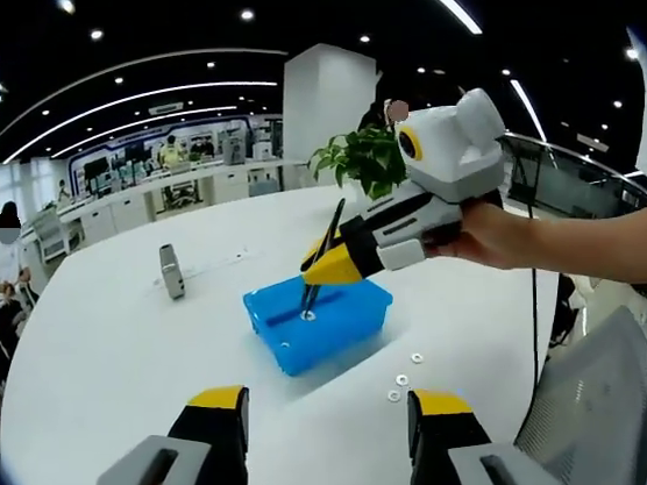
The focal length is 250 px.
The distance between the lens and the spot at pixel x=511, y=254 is 16.0 cm.
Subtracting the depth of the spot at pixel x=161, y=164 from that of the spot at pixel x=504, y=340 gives -358.5 cm.
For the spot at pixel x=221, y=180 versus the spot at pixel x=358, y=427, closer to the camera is the spot at pixel x=358, y=427.
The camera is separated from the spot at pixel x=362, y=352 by 28.6 cm.
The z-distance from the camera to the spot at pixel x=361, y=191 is 76.4 cm.
